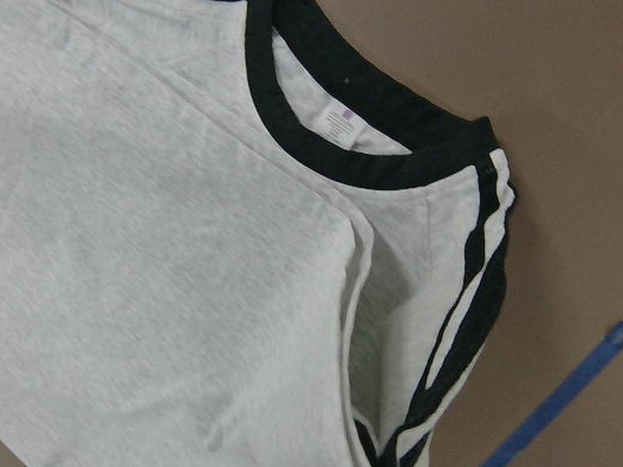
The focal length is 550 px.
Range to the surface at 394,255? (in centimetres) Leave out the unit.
31.0
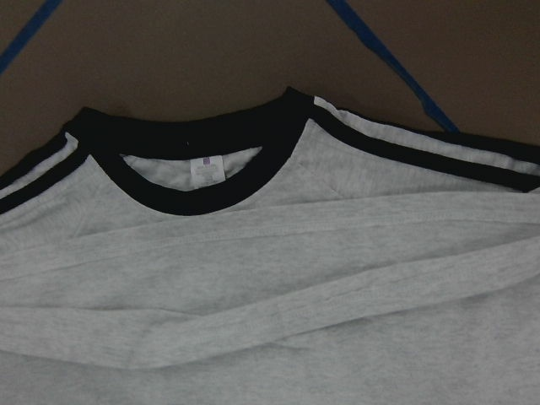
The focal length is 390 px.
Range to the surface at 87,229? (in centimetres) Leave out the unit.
23.8
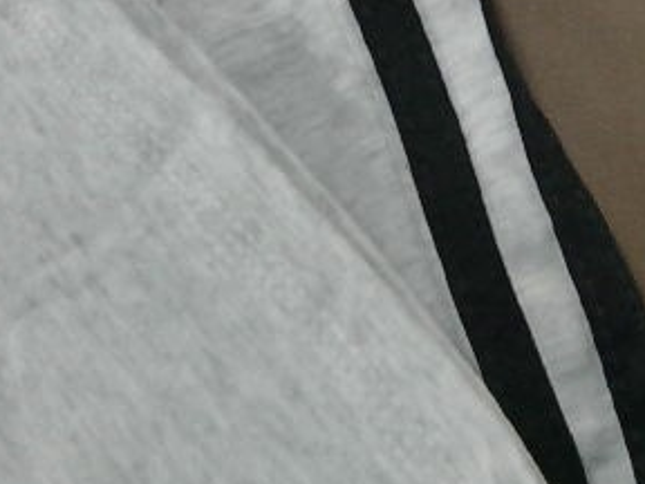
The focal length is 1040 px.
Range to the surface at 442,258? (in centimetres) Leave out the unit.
18.6
